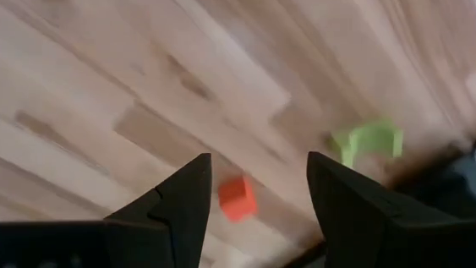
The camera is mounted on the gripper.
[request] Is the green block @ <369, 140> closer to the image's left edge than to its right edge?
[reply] no
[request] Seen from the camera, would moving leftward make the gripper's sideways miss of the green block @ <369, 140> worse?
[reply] yes
